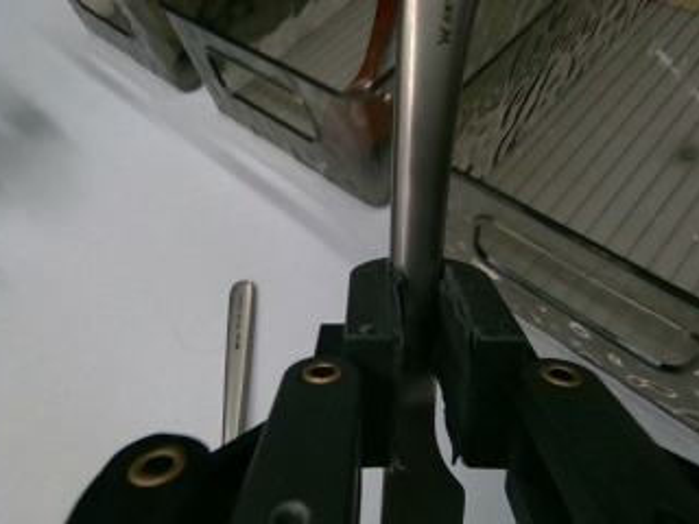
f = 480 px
How long would a straight line from point (x=562, y=92) to point (x=129, y=66) be? [centimetres]
31.4 centimeters

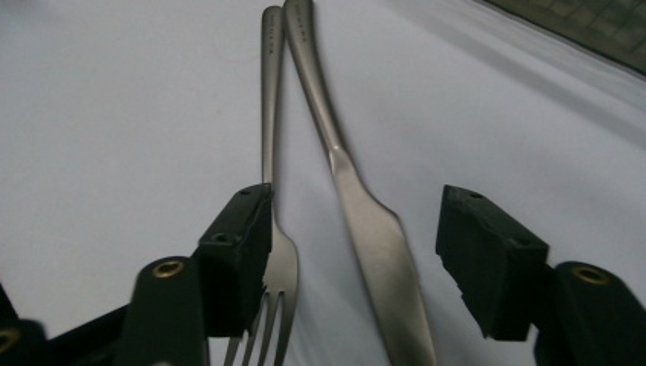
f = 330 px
How long would a straight line from point (x=576, y=107) to point (x=489, y=203) be? [centimetres]
9.4 centimeters

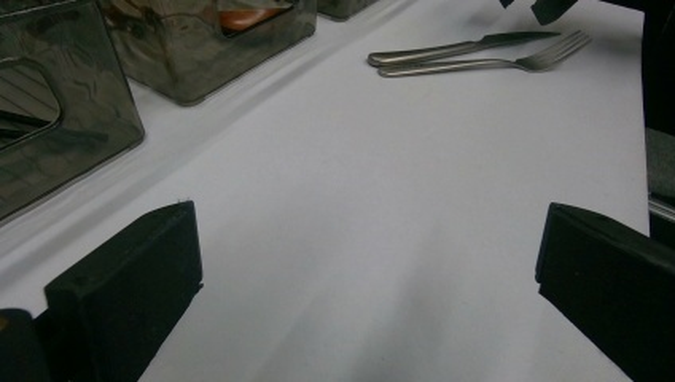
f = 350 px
How long would a straight line from point (x=147, y=265) to point (x=363, y=344) be? [centimetres]
9.9 centimeters

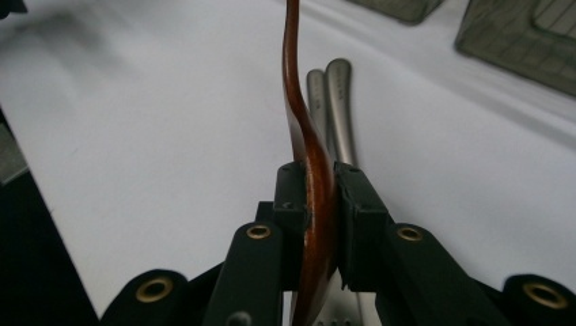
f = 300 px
How long would a straight line from point (x=459, y=184) to point (x=82, y=27) be? [centimetres]
37.0 centimeters

